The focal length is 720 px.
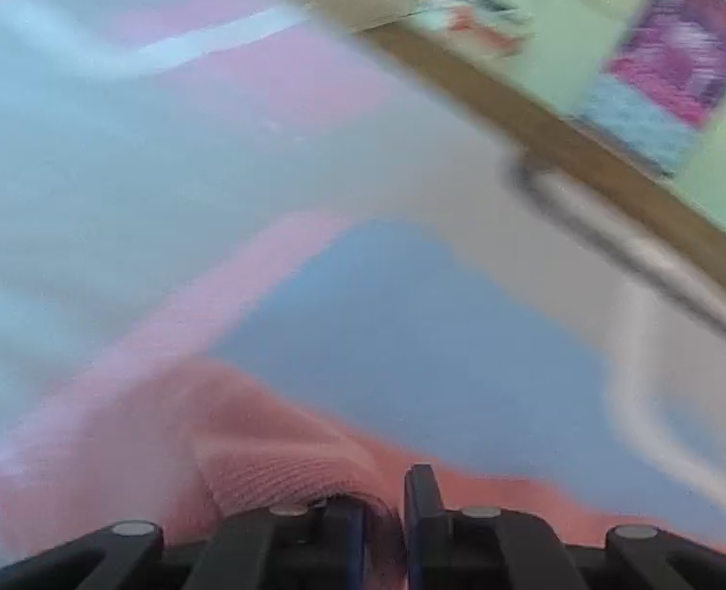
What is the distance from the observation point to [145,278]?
25.7 centimetres

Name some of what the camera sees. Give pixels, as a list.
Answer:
- pink sweater (291, 436)

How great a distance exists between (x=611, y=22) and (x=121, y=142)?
2.24 meters

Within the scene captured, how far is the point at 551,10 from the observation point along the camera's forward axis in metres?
2.21

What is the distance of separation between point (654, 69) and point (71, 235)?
7.605 feet

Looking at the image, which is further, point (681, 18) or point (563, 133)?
point (681, 18)

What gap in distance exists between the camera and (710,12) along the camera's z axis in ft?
6.56

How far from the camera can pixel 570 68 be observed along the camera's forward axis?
2.28m

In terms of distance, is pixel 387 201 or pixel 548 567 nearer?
pixel 548 567

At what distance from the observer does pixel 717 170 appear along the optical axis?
222.5cm

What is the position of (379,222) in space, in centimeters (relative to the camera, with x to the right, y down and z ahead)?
(0.8, -3.6, 35.2)

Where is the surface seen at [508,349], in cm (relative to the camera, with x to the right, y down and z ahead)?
(7.0, 2.6, 33.7)

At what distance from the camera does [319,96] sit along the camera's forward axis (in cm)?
41.6

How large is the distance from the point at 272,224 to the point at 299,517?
22.1cm

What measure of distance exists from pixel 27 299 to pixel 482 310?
0.21 m

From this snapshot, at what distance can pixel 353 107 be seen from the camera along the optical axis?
427 mm

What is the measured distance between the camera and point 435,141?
1.471 ft

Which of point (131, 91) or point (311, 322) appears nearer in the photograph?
point (311, 322)
